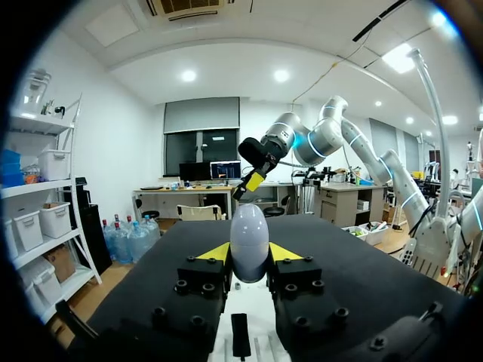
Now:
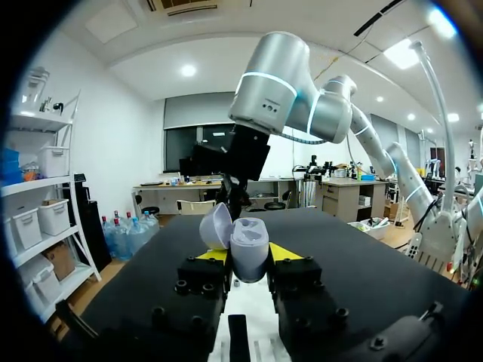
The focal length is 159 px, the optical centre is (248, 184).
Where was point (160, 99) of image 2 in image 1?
[160, 103]
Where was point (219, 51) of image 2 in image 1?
[219, 57]
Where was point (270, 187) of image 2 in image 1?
[269, 192]
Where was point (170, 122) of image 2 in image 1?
[170, 126]
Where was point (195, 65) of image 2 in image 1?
[195, 71]
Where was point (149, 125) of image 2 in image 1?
[150, 129]
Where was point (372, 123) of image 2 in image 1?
[370, 127]
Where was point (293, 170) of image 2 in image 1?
[293, 175]
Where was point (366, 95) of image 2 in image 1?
[364, 100]
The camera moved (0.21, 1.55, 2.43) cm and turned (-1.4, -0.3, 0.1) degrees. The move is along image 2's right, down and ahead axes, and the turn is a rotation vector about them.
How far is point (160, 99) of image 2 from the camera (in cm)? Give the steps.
In image 1: (160, 103)
Lens distortion: too large to triangulate
Depth ≈ 253.3 cm
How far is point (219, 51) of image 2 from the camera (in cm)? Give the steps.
In image 1: (219, 57)
Lens distortion: too large to triangulate
Depth ≈ 146.5 cm
